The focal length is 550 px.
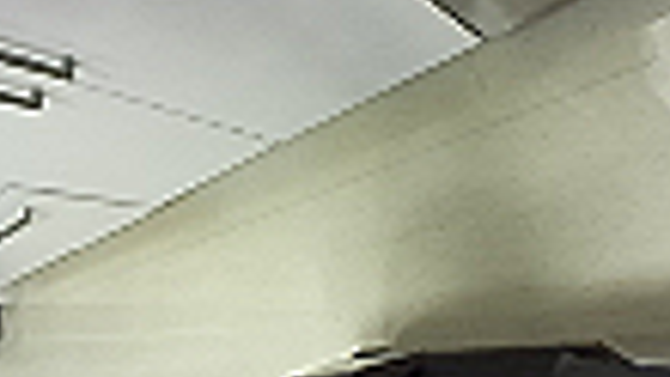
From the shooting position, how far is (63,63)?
817mm

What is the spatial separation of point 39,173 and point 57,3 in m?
0.592

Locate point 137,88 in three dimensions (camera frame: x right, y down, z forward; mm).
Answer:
(-310, -157, 899)

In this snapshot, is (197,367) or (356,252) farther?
(197,367)

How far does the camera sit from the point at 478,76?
0.966 metres

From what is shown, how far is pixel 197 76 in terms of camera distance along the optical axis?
2.896 feet

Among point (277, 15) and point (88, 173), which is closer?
point (277, 15)

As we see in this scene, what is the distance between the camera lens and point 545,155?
2.822ft

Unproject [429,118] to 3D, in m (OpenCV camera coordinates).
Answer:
(0.176, -0.129, 1.023)

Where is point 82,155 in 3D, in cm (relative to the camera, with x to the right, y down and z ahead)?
(-49.5, -6.4, 111.9)

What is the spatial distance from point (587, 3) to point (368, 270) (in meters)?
0.592

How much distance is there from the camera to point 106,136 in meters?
1.051

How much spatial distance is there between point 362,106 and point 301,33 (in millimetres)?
363

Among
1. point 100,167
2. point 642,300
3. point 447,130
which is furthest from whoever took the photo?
point 100,167

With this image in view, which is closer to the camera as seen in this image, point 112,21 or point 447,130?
point 112,21

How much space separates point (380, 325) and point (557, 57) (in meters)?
0.558

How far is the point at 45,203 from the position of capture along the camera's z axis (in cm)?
137.5

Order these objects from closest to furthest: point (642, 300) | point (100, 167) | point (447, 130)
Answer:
point (642, 300), point (447, 130), point (100, 167)

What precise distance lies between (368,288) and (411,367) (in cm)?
37.2

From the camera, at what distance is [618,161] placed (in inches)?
31.00

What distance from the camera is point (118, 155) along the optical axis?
1135 millimetres

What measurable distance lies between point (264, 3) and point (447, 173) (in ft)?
1.407

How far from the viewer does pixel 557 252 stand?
2.694ft
